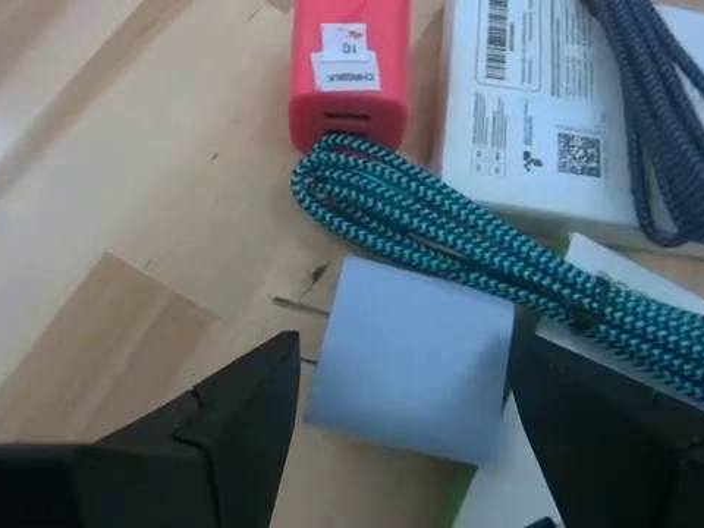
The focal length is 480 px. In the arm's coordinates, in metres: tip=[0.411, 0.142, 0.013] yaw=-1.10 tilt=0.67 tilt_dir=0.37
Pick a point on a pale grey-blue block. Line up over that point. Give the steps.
Pale grey-blue block: at (412, 360)
Spot straight below the gripper: (403, 350)
Gap right in the image ~ 0.002 m
Gap up in the image ~ -0.002 m
Image right, in the arm's axes = (cos(yaw), sin(yaw)) = (cos(-1.10), sin(-1.10)) = (0.454, -0.891)
Image up, in the arm's axes = (-sin(yaw), cos(yaw)) = (0.891, 0.454)
Move = gap right * image right + gap up * image up = 0.002 * (0.454, -0.891) + (-0.002) * (0.891, 0.454) = (-0.001, -0.003) m
Target = tip + move = (0.411, 0.142) + (-0.001, -0.003) = (0.410, 0.139) m
Length of the move = sqrt((-0.001)**2 + (-0.003)**2) = 0.003 m
Lined up already (within 0.02 m)? 0.003 < 0.02, so yes
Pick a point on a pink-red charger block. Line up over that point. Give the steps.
Pink-red charger block: at (348, 74)
Spot straight below the gripper: (403, 350)
Gap right in the image ~ -0.015 m
Gap up in the image ~ 0.068 m
Image right, in the arm's axes = (cos(yaw), sin(yaw)) = (cos(-1.10), sin(-1.10)) = (0.454, -0.891)
Image up, in the arm's axes = (-sin(yaw), cos(yaw)) = (0.891, 0.454)
Move = gap right * image right + gap up * image up = -0.015 * (0.454, -0.891) + 0.068 * (0.891, 0.454) = (0.054, 0.044) m
Target = tip + move = (0.411, 0.142) + (0.054, 0.044) = (0.465, 0.186) m
Length of the move = sqrt(0.054**2 + 0.044**2) = 0.070 m
Lined up already (within 0.02 m)? 0.070 >= 0.02, so no
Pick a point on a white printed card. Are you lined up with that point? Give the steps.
White printed card: at (552, 101)
Spot straight below the gripper: (403, 350)
Gap right in the image ~ 0.043 m
Gap up in the image ~ 0.070 m
Image right, in the arm's axes = (cos(yaw), sin(yaw)) = (cos(-1.10), sin(-1.10)) = (0.454, -0.891)
Image up, in the arm's axes = (-sin(yaw), cos(yaw)) = (0.891, 0.454)
Move = gap right * image right + gap up * image up = 0.043 * (0.454, -0.891) + 0.070 * (0.891, 0.454) = (0.082, -0.007) m
Target = tip + move = (0.411, 0.142) + (0.082, -0.007) = (0.493, 0.135) m
Length of the move = sqrt(0.082**2 + (-0.007)**2) = 0.082 m
Lined up (within 0.02 m)? 0.082 >= 0.02, so no
